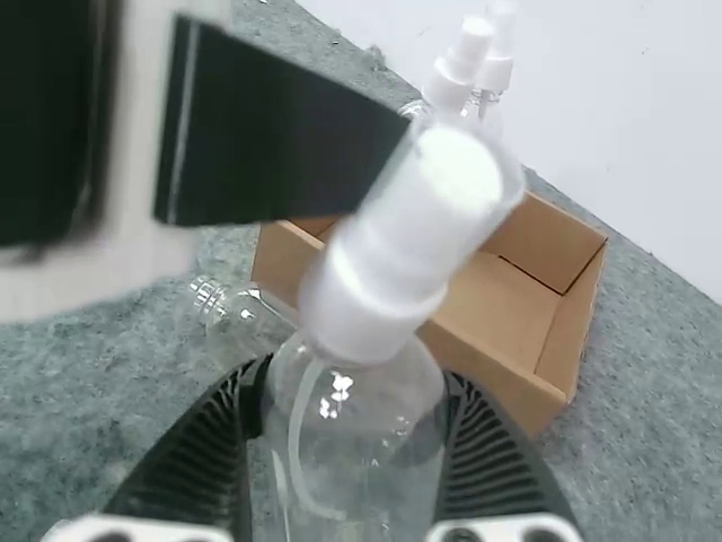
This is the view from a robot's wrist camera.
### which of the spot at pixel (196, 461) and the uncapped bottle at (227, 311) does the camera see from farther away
the uncapped bottle at (227, 311)

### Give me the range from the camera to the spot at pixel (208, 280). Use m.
0.267 metres

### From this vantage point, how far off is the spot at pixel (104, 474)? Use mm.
191 millimetres

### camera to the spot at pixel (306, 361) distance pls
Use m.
0.109 metres

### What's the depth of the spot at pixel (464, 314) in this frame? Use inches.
13.0 inches

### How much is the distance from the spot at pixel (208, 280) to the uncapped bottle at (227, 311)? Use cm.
2.3 centimetres

